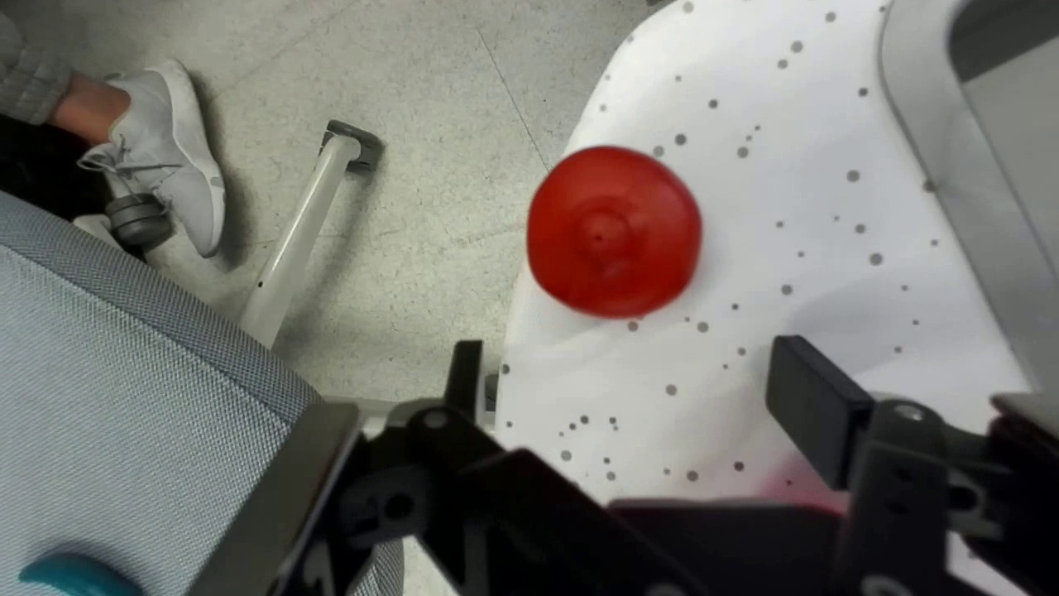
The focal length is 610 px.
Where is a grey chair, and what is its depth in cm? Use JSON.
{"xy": [165, 397], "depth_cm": 30.7}
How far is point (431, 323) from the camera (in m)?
0.76
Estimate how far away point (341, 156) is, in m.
0.68
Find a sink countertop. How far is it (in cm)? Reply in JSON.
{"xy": [704, 108], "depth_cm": 16.2}
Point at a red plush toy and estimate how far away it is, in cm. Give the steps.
Location: (614, 232)
Edge pixels: (528, 216), (700, 250)
Size in the image = sqrt((700 - 528)^2 + (250 - 216)^2) = 175 px
Real size: about 4.2 cm
Distance = focal length * real size / size in the image = 610 * 4.2 / 175 = 14.6 cm
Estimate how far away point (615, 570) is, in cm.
7.2
